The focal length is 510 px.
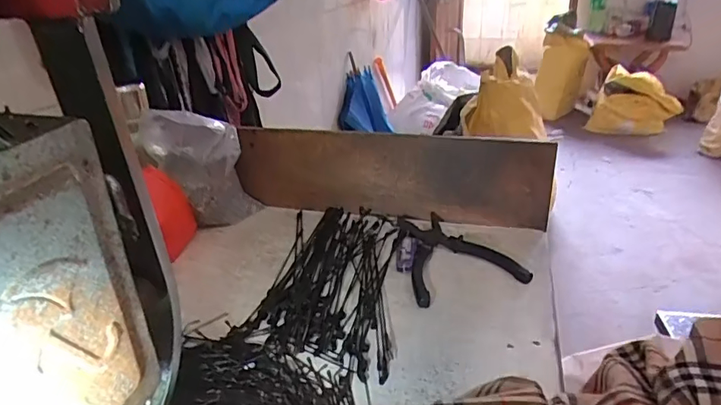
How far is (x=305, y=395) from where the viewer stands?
0.402 m

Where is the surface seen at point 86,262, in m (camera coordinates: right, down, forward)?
(-0.092, 0.020, 0.174)

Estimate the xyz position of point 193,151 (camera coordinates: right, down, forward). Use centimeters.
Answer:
(-20.7, -6.4, 64.0)

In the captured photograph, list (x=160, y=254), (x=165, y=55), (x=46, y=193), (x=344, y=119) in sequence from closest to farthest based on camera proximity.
1. (x=46, y=193)
2. (x=160, y=254)
3. (x=165, y=55)
4. (x=344, y=119)

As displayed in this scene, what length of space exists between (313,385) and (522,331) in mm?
198

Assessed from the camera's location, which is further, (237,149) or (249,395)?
(237,149)

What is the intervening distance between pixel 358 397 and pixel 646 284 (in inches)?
69.74

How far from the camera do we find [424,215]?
0.676 m

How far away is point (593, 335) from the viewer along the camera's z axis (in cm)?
156.2

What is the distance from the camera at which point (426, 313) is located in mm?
496

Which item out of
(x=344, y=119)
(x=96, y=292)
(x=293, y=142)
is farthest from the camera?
(x=344, y=119)

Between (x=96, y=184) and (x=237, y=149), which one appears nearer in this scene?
(x=96, y=184)

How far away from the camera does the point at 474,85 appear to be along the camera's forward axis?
2.671 m

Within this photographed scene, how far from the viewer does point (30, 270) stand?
15.3 cm

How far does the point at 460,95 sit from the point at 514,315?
221.2 centimetres

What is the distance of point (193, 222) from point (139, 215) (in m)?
0.421

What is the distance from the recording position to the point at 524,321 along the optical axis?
0.477 metres

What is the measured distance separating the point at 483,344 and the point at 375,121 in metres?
1.765

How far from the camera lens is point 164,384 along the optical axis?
267 millimetres

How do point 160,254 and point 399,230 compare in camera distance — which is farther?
point 399,230

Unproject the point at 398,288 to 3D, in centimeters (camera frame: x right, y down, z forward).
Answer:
(4.0, 9.1, 53.7)

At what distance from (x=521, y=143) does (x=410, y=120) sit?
80.86 inches

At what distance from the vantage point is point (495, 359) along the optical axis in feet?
1.443
